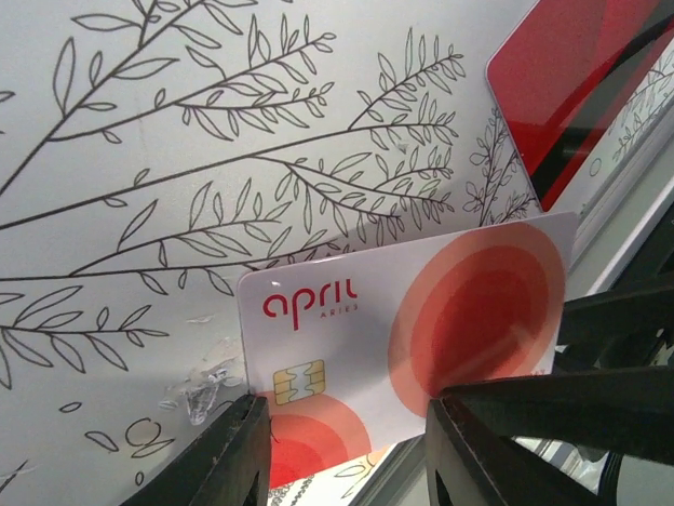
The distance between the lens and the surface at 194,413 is 9 centimetres.
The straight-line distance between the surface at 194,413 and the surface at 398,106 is 7 centimetres.
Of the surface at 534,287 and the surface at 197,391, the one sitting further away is the surface at 534,287.
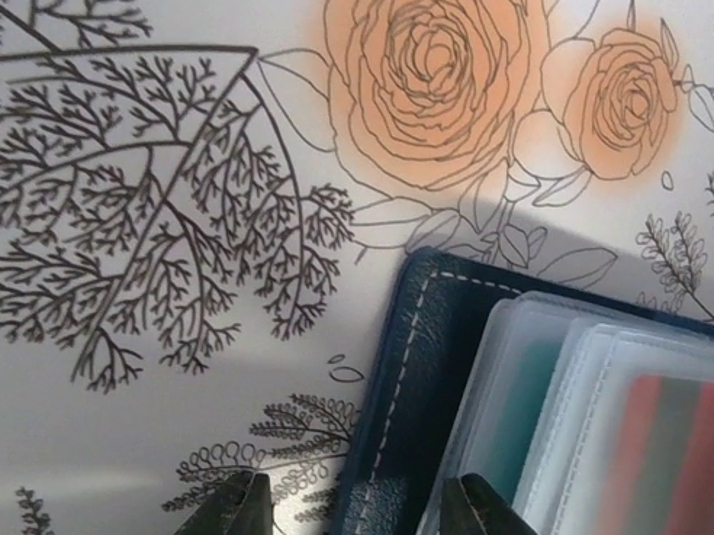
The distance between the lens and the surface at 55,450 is 8 centimetres.
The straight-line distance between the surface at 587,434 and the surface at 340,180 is 5 centimetres.
